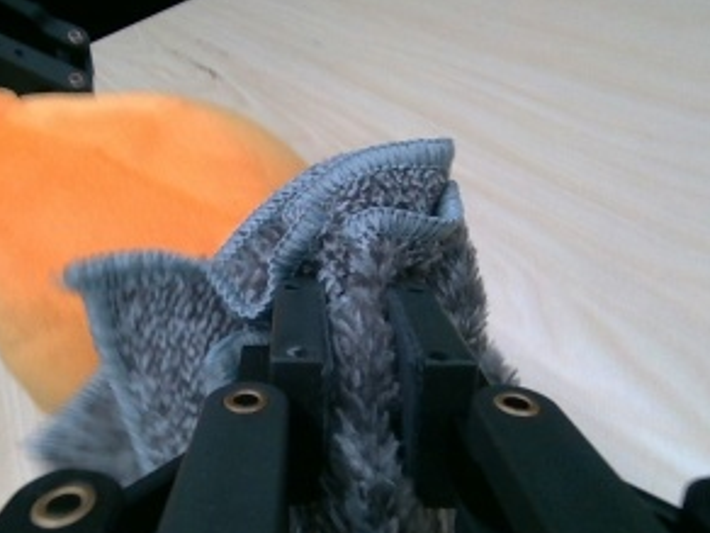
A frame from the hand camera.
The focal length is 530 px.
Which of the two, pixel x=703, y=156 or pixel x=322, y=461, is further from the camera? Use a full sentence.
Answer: Of the two, pixel x=703, y=156 and pixel x=322, y=461, the farther is pixel x=703, y=156.
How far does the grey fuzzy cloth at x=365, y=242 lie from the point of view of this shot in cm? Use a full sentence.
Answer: From where the picture was taken, the grey fuzzy cloth at x=365, y=242 is about 9.3 cm away.
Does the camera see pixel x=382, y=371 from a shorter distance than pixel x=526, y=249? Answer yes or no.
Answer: yes
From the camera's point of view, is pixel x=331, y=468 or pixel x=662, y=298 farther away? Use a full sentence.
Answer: Of pixel x=662, y=298 and pixel x=331, y=468, the more distant from the viewpoint is pixel x=662, y=298.
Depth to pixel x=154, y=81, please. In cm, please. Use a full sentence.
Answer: The distance between the camera and pixel x=154, y=81 comes out to 42.3 cm.
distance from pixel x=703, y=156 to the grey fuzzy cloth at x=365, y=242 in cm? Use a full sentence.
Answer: Going straight from pixel x=703, y=156 to the grey fuzzy cloth at x=365, y=242 covers 24.2 cm.
